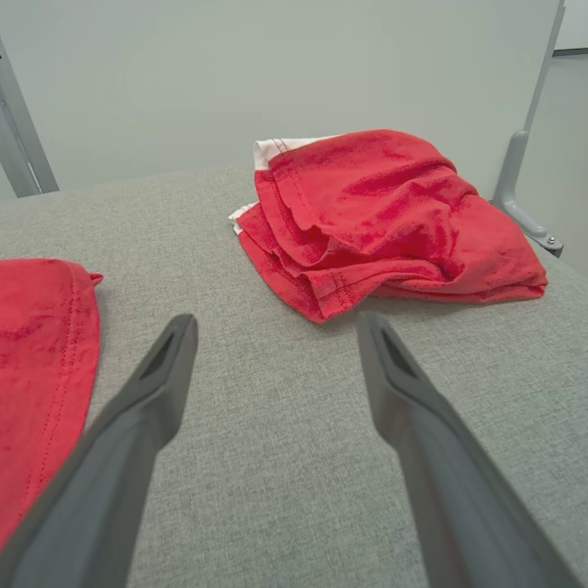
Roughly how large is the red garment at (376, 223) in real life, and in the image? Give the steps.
Real span ≈ 18.3 cm
Endpoints: (240, 239), (496, 209)
Apparent span = √((496 − 240)² + (239 − 209)²) = 258 px
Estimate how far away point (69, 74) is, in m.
0.623
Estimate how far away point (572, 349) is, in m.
0.221
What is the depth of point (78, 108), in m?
0.654
